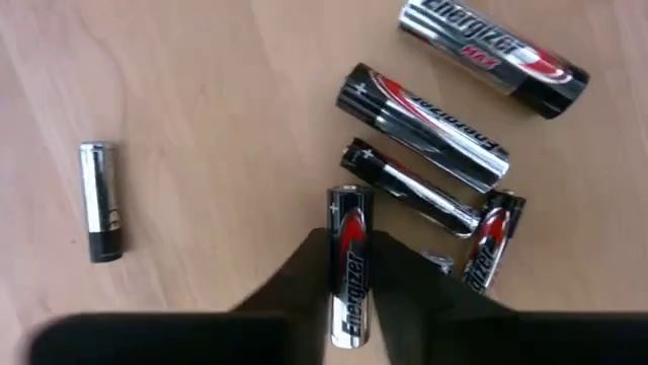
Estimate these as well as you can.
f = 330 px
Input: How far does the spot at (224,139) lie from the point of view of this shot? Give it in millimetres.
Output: Approximately 91 mm.
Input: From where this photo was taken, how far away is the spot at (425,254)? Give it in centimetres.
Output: Around 9.3 cm.
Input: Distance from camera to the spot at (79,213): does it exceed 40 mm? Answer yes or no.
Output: yes
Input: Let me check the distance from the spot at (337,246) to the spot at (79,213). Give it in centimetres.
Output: It comes to 8.0 cm.
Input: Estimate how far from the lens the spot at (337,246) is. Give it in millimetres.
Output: About 86 mm from the camera.
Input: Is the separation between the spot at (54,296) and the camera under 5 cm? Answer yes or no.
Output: no
